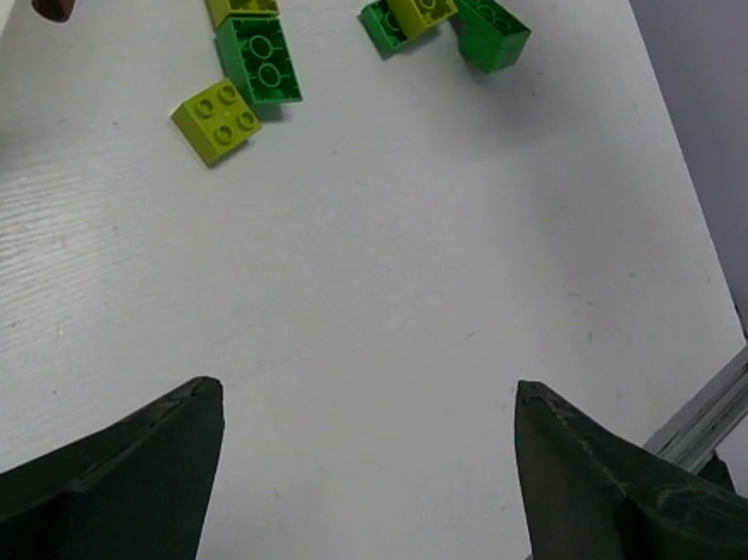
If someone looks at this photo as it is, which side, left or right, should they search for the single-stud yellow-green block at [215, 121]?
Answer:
Left
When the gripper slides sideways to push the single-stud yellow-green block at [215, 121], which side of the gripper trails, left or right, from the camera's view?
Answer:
Right
